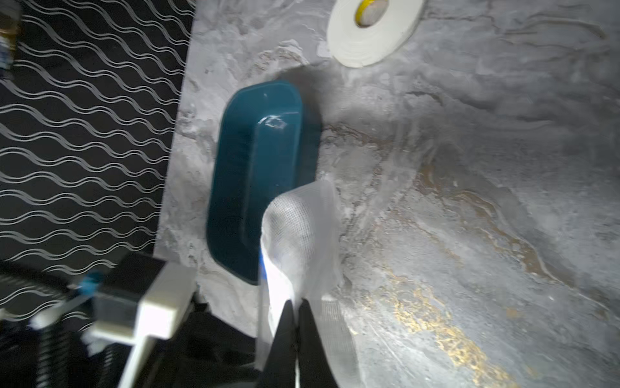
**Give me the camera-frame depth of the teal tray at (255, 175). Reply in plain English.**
The distance from the camera to the teal tray at (255, 175) comes out to 377 mm.

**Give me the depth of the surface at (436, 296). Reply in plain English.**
The distance from the camera to the surface at (436, 296) comes out to 209 mm.

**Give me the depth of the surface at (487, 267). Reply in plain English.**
The distance from the camera to the surface at (487, 267) comes out to 189 mm.

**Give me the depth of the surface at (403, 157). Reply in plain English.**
The distance from the camera to the surface at (403, 157) comes out to 239 mm.

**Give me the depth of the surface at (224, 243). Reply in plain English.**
The distance from the camera to the surface at (224, 243) comes out to 350 mm.

